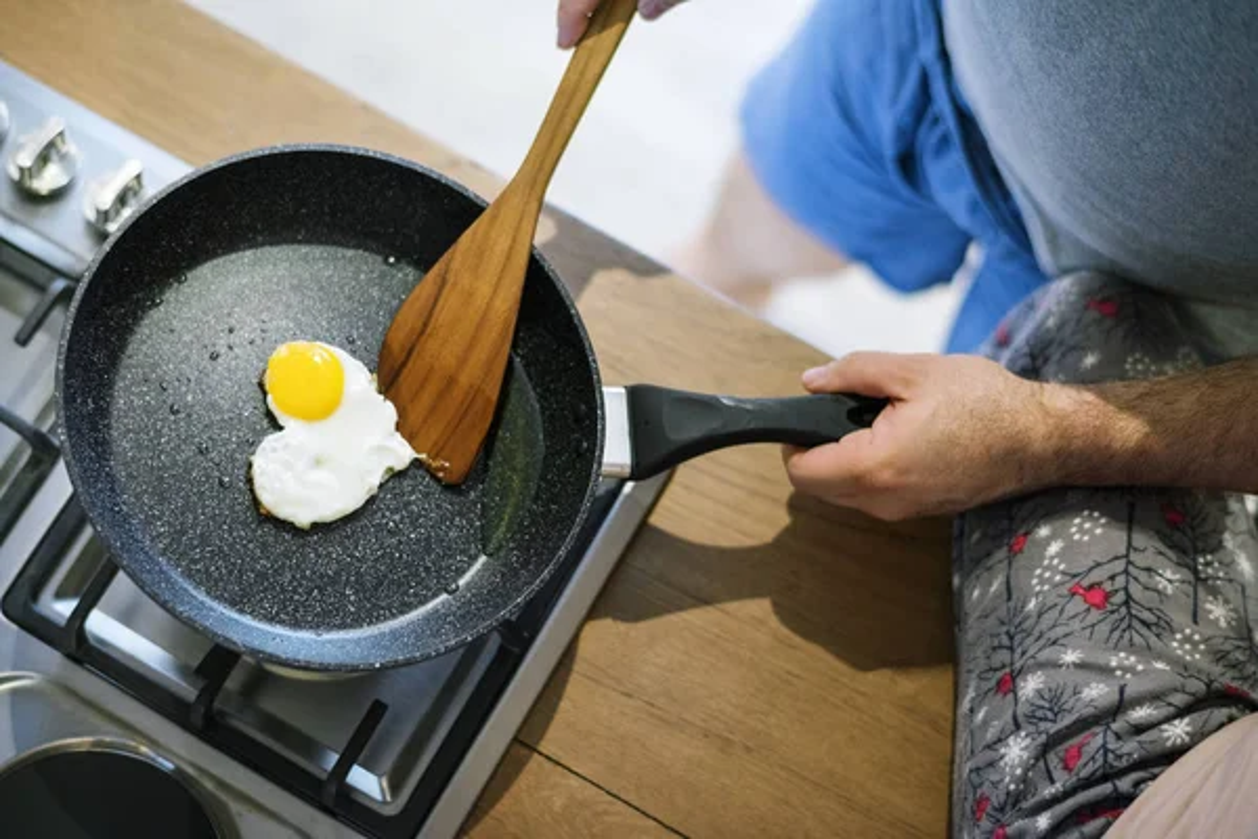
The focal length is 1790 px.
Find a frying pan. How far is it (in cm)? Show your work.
Pixel: (340, 290)
Edges: (63, 353), (869, 422)
Size in the image = √((869 − 63)² + (422 − 353)²) = 809 px
True size ≈ 42.4 cm
Distance = focal length × true size / size in the image = 1790 × 42.4 / 809 = 93.8 cm
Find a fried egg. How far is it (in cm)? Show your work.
Pixel: (323, 437)
Edges: (319, 521), (328, 345)
Size in the image = √((328 − 319)² + (521 − 345)²) = 176 px
True size ≈ 9.1 cm
Distance = focal length × true size / size in the image = 1790 × 9.1 / 176 = 92.6 cm
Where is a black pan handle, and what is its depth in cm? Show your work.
Pixel: (720, 424)
Edges: (609, 433), (885, 405)
Size in the image = √((885 − 609)² + (433 − 405)²) = 277 px
True size ≈ 14.2 cm
Distance = focal length × true size / size in the image = 1790 × 14.2 / 277 = 91.8 cm
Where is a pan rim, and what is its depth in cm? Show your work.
Pixel: (244, 617)
Edges: (143, 206), (441, 655)
Size in the image = √((441 − 143)² + (655 − 206)²) = 539 px
True size ≈ 25.8 cm
Distance = focal length × true size / size in the image = 1790 × 25.8 / 539 = 85.7 cm
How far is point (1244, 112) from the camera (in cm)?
88.8
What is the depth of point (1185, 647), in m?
0.893
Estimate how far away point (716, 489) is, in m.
1.003
